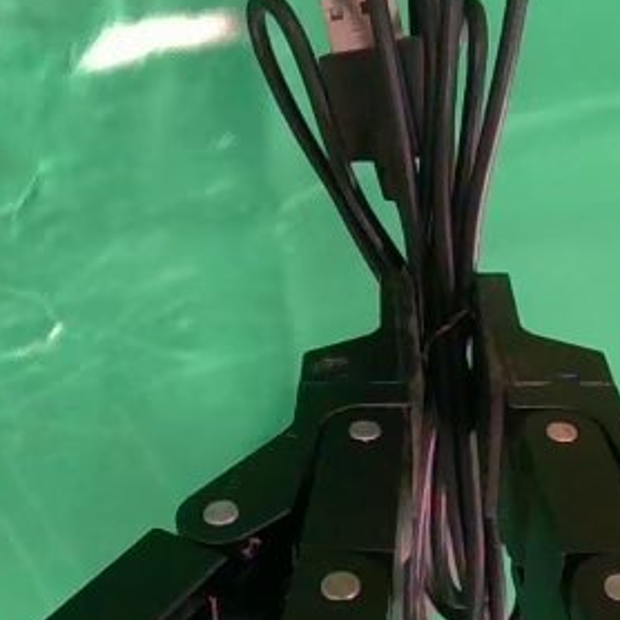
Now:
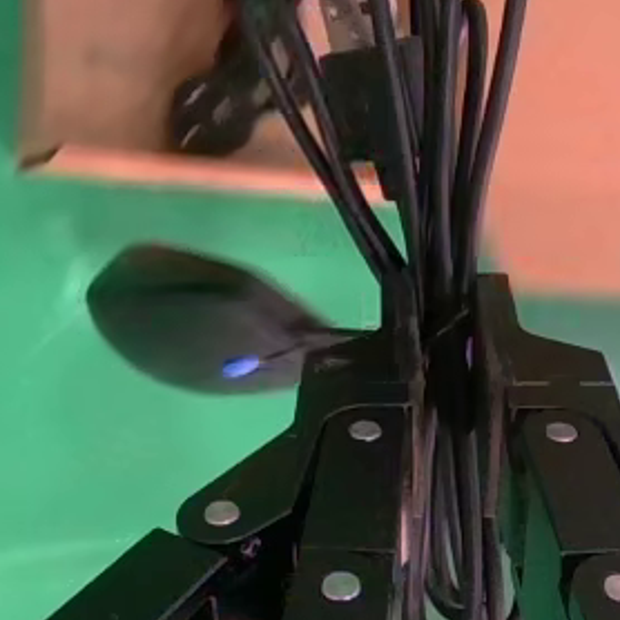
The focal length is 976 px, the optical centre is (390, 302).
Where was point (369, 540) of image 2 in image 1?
on the gripper
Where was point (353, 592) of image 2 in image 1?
on the gripper
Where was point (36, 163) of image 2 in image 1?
out of view
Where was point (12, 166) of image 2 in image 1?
out of view
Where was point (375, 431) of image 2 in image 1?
on the gripper
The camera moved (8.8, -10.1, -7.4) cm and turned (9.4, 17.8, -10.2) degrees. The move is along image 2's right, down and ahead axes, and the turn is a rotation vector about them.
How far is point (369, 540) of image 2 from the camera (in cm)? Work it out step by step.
In image 1: it moves with the camera, so can't triangulate
Depth ≈ 9.5 cm
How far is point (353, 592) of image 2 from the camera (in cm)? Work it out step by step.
In image 1: it moves with the camera, so can't triangulate
Depth ≈ 8.8 cm
